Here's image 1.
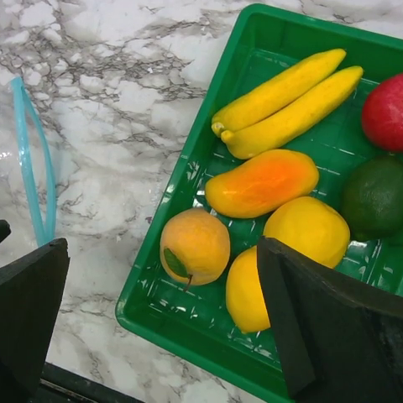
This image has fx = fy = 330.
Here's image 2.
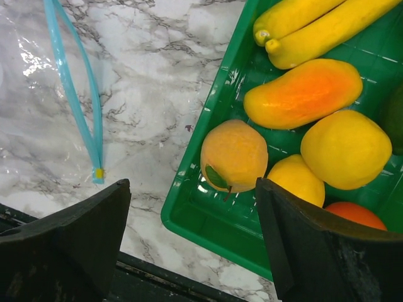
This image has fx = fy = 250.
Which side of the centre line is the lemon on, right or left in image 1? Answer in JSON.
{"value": "right"}
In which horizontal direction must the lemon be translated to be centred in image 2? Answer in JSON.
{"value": "left"}
